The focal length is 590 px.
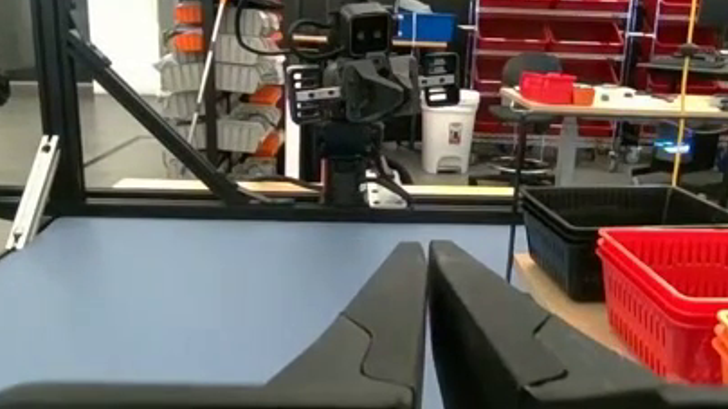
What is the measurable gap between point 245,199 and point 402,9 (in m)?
3.96

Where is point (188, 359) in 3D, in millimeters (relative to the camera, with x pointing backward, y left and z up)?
(-454, 134, -118)

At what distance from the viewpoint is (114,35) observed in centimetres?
488.2

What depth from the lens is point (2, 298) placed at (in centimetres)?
53.4

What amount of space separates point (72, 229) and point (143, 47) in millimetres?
4671

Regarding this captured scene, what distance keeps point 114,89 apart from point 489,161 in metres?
3.45

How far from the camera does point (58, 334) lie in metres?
0.48

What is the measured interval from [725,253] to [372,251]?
14.11 inches

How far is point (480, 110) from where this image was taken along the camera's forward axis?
4.02 metres

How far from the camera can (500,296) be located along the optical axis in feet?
0.27

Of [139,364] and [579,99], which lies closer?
[139,364]

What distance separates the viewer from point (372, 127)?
29.18 inches

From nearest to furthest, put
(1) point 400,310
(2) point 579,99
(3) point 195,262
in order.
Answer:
(1) point 400,310, (3) point 195,262, (2) point 579,99

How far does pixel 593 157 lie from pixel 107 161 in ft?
11.63

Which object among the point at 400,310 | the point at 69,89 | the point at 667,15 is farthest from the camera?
the point at 667,15

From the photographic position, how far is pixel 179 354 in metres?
0.46

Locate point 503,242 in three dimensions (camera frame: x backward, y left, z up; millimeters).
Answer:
(-702, -167, -44)

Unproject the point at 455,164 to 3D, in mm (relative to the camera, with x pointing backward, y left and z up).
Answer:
(-3818, -595, 263)

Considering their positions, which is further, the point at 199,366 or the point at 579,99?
the point at 579,99

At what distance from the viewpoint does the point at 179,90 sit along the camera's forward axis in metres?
2.69

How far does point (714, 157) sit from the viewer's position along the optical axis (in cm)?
364.3

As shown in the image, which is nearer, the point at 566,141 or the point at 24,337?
the point at 24,337

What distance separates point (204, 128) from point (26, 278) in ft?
7.38
